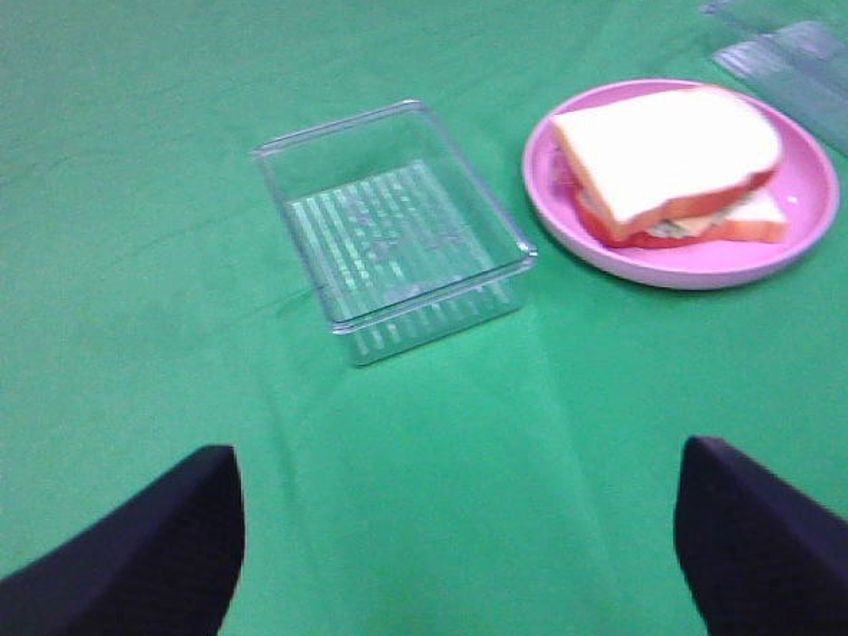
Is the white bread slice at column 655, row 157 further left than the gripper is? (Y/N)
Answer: N.
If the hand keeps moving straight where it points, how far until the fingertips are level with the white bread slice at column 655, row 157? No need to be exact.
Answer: About 38 cm along the axis.
